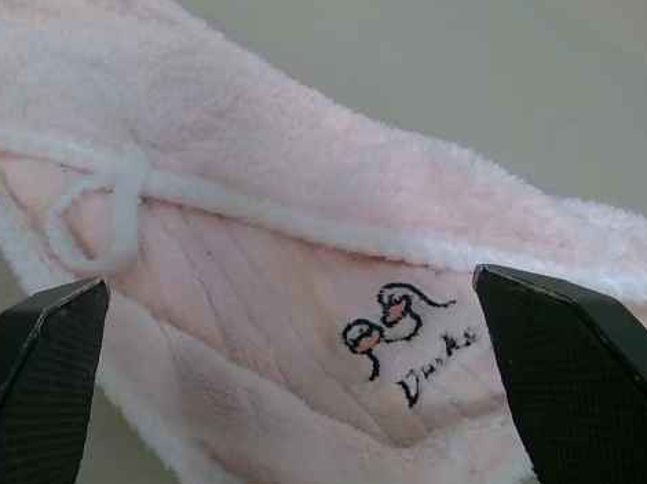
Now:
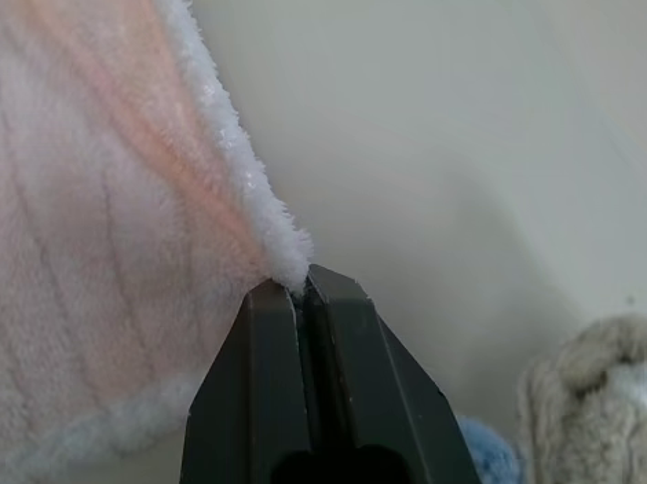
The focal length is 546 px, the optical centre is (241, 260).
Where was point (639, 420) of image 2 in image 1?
out of view
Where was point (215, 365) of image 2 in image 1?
on the gripper
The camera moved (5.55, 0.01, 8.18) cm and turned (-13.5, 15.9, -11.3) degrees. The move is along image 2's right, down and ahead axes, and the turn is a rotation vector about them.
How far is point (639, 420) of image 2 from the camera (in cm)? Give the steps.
Same point in image 1: out of view, so can't triangulate
Depth ≈ 7.9 cm
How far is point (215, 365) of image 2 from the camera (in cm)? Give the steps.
Same point in image 1: it moves with the camera, so can't triangulate
Depth ≈ 7.0 cm
